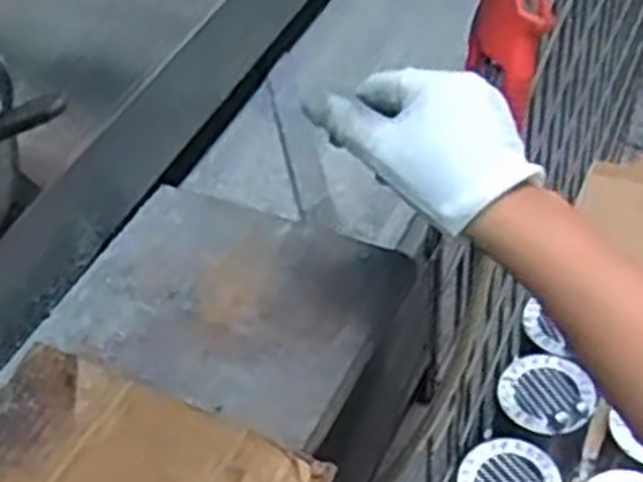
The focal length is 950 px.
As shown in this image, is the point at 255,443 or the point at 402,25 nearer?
the point at 255,443

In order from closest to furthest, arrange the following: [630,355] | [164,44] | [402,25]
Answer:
[630,355] < [164,44] < [402,25]

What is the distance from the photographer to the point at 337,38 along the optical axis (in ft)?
3.06

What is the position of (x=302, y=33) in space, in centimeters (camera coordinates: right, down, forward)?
(-1.9, -19.6, 91.4)

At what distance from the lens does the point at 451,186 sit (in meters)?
0.51

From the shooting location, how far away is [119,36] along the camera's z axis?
0.74m

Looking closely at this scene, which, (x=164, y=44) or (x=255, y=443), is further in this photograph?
(x=164, y=44)

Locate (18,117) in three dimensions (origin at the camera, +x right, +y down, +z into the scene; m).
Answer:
(-0.163, -0.066, 0.513)

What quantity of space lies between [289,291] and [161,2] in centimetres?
29.3

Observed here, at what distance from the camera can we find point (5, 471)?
52.0 centimetres

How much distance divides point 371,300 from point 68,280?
0.21 meters

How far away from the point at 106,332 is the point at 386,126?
0.23m

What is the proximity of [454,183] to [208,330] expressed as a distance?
0.612 feet

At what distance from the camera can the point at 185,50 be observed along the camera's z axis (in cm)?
75.3

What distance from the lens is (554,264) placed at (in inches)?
19.35

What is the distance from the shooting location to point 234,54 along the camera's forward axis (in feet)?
2.61

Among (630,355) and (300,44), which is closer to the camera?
(630,355)

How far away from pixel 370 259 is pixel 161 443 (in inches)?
7.11

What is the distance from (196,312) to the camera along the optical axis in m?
0.60

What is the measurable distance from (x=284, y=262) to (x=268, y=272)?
0.044ft

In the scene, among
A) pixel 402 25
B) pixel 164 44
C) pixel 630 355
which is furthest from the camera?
pixel 402 25

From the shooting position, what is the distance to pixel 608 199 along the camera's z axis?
1220mm

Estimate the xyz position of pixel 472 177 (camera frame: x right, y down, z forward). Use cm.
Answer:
(8.1, -3.4, 51.3)
